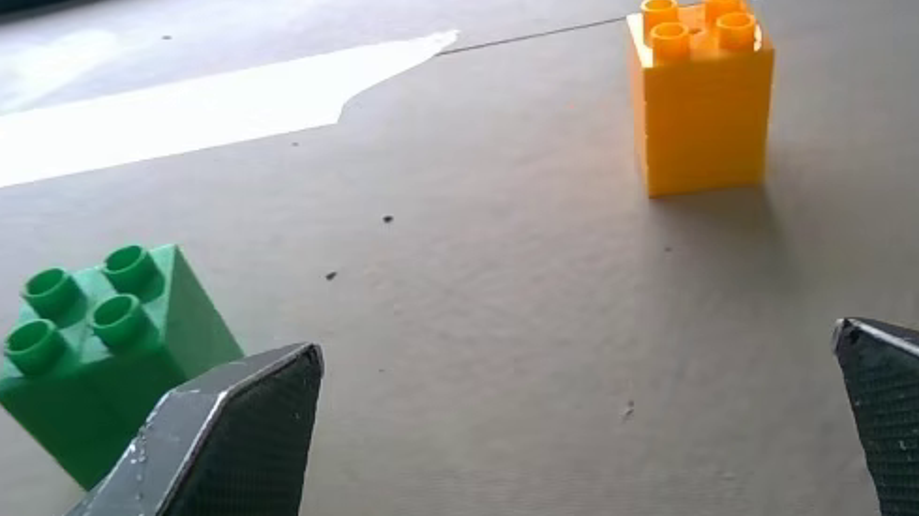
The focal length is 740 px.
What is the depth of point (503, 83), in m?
0.284
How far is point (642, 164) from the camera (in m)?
0.218
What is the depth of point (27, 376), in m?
0.152
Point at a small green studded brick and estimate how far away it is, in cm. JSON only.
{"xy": [107, 336], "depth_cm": 14.9}
